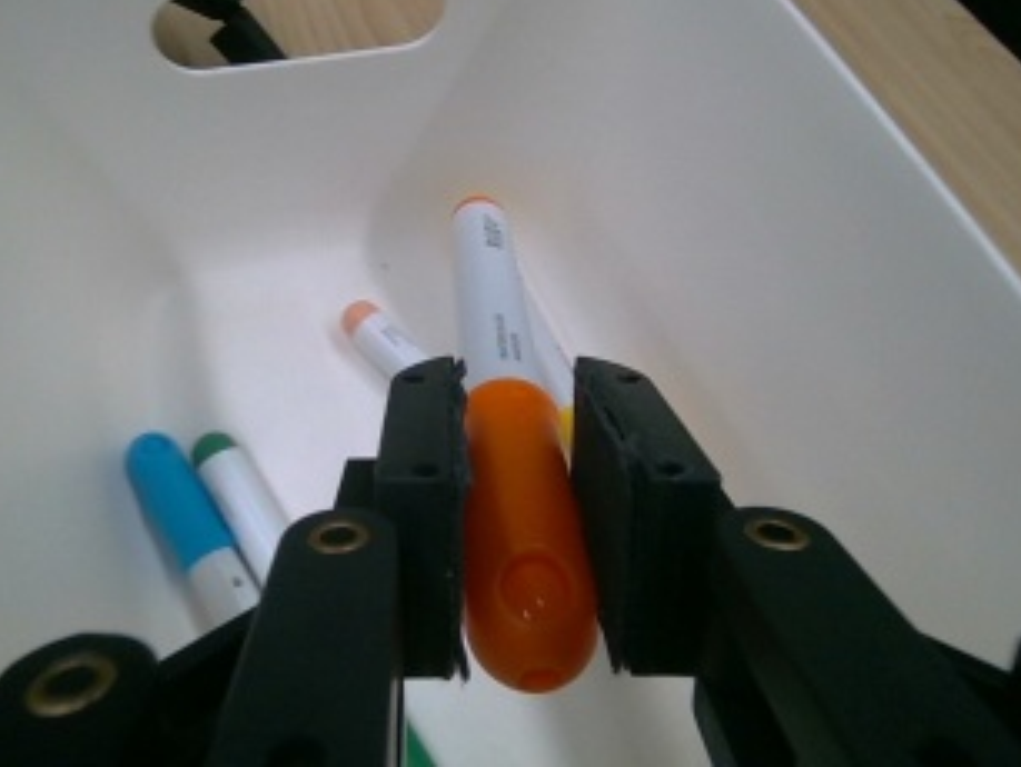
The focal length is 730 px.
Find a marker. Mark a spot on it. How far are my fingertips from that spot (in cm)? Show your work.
Where the fingertips would meet: at (513, 409), depth ≈ 11.2 cm
Marker: at (168, 491), depth ≈ 21.6 cm
Forward = object depth − fingertip depth = 21.6 − 11.2 = 10.4 cm
Right of the fingertips ≈ -9.4 cm
Down from the fingertips ≈ 3.1 cm
Distance = √(forward² + right² + down²) = √(10.4² + (-9.4)² + 3.1²) = 14.4 cm
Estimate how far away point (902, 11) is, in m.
0.420
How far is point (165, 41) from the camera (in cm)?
30.8
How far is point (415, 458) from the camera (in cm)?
8.0
